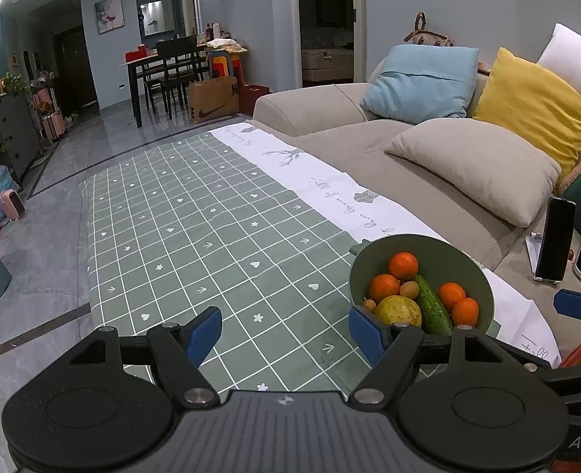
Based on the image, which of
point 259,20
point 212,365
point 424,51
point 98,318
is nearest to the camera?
point 212,365

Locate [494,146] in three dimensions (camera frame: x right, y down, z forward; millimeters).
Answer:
(541, -240, 600)

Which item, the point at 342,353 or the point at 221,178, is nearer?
the point at 342,353

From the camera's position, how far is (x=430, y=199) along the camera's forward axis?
60.4 cm

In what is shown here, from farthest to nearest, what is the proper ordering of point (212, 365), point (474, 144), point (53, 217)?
point (53, 217), point (474, 144), point (212, 365)

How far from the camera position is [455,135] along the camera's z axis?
66.1 cm

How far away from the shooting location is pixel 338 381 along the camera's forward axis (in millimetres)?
315

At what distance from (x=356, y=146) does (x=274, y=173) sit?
286 mm

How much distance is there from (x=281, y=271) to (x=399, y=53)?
3.751 feet

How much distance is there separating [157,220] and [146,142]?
2.08m

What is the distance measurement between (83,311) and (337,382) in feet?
3.35

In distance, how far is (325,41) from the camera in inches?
158.86

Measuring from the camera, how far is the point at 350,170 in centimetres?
71.5

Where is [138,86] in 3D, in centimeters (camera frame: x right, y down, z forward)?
(-213.2, -214.3, 329.0)

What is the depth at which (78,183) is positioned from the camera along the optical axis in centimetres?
174.2

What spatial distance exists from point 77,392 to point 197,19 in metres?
4.71

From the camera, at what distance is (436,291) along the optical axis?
0.40 metres

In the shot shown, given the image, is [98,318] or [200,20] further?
[200,20]

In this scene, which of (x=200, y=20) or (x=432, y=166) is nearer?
(x=432, y=166)

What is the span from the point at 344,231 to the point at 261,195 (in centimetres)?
21.1

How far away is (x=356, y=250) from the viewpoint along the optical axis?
14.75 inches

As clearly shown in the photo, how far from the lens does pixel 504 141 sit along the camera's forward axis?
62.3cm

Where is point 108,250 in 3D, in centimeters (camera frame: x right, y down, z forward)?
(-37.5, 2.6, 51.3)
